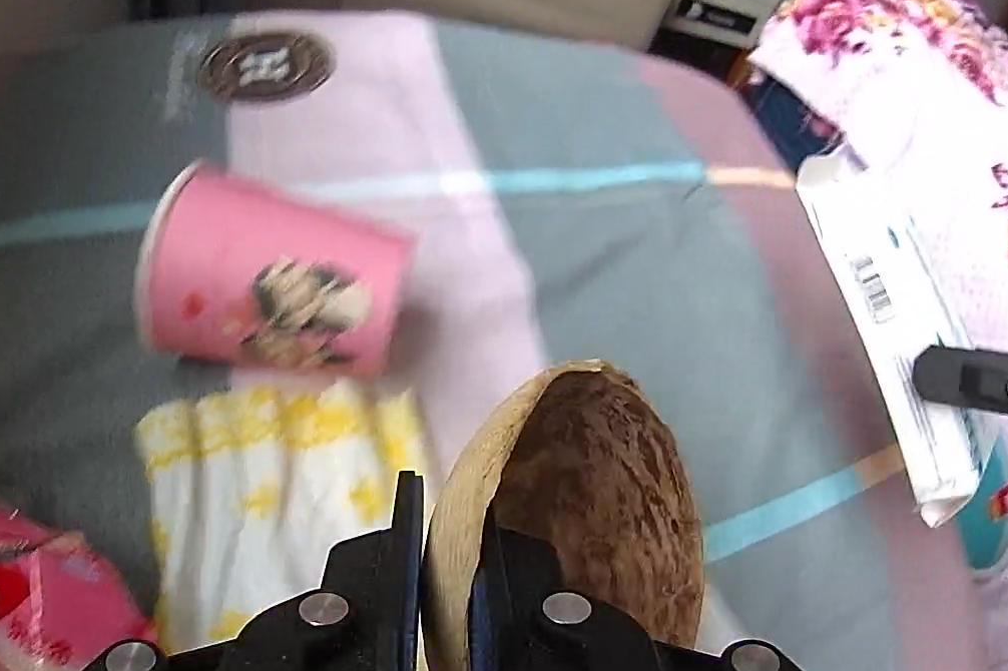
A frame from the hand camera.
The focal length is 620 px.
> What distance is the pink snack packet from the camera at? Report lengths in meters.
About 0.138 m.
> Width of the pink paper cup please. Report lengths in meters.
About 0.060 m.
> Work out how far the pink paper cup is from the camera's viewpoint. Report lengths in meters.
About 0.194 m.
